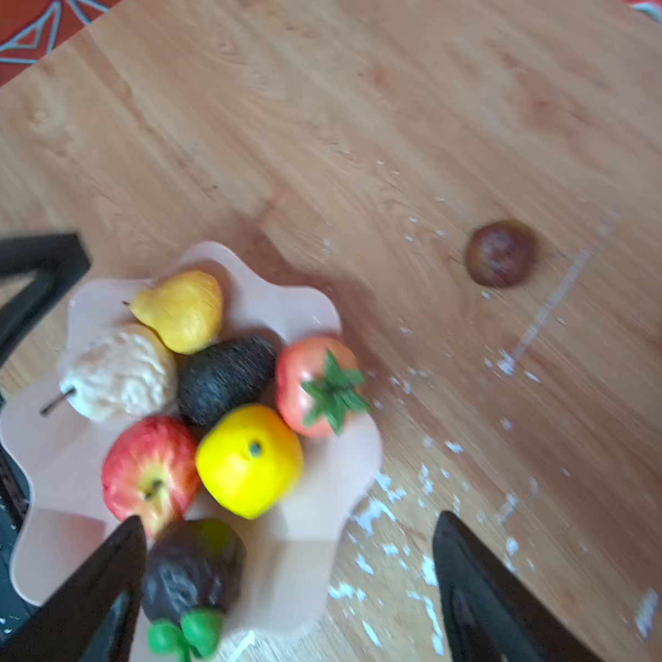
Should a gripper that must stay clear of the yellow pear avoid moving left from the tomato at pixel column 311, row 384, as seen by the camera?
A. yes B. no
A
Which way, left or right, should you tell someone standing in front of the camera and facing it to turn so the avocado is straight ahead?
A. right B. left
A
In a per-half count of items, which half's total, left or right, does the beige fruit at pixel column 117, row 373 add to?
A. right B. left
B
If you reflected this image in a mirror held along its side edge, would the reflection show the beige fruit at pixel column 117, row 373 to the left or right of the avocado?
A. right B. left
A
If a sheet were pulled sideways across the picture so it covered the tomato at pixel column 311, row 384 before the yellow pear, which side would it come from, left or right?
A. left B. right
B
